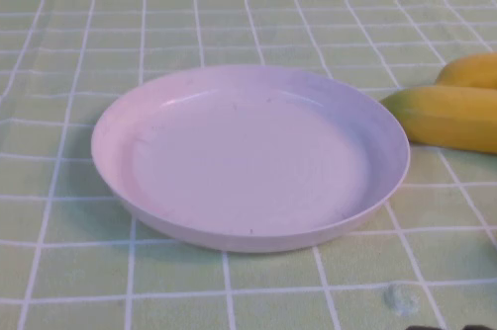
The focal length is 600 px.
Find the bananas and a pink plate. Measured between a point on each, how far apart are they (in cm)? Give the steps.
Bananas: at (475, 119), depth ≈ 38.3 cm
Pink plate: at (248, 159), depth ≈ 39.1 cm
Offset across the image ≈ 14.6 cm
Depth offset = 39.1 - 38.3 = 0.8 cm
Straight-line distance = sqrt(offset across the image^2 + depth offset^2) = sqrt(14.6^2 + 0.8^2) = 14.6 cm
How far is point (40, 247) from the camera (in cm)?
33.0
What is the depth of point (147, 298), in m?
0.302
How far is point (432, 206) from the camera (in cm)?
35.9
